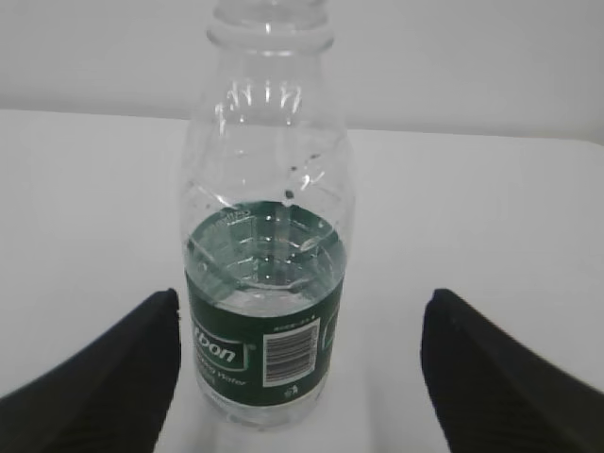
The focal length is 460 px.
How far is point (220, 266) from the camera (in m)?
0.14
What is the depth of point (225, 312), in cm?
15.2
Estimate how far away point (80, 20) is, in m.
0.39
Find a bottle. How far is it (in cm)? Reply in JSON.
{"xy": [267, 188], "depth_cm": 33.8}
